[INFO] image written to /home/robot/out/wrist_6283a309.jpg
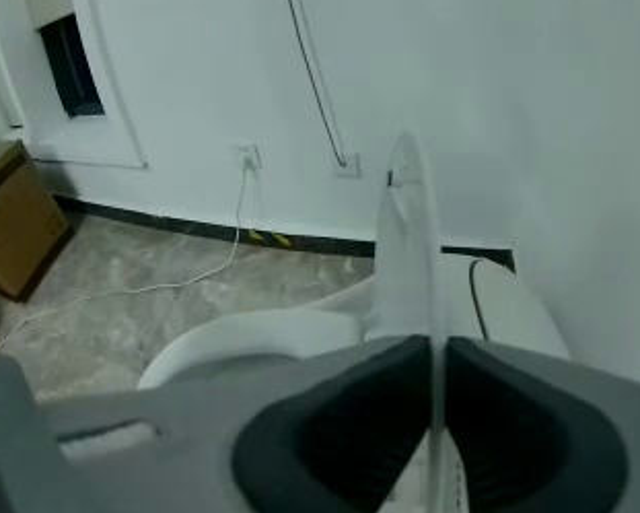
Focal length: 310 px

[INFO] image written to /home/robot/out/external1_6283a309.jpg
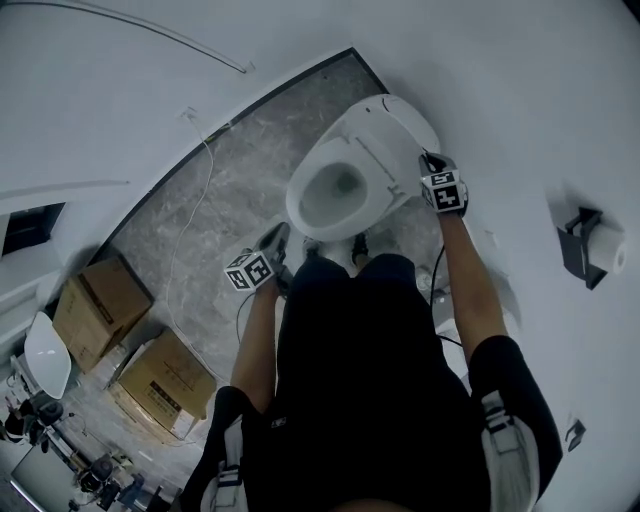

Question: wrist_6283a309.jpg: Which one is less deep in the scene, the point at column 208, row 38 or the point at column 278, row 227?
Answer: the point at column 208, row 38

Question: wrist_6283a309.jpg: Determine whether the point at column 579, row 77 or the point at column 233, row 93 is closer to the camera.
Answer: the point at column 579, row 77

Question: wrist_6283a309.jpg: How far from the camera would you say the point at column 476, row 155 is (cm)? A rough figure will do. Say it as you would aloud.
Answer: seventy-nine centimetres

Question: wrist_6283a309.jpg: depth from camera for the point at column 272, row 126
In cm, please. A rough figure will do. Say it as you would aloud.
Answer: ninety-five centimetres

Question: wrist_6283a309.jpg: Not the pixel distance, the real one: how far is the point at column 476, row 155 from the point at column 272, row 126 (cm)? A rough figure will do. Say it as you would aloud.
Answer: sixty-three centimetres

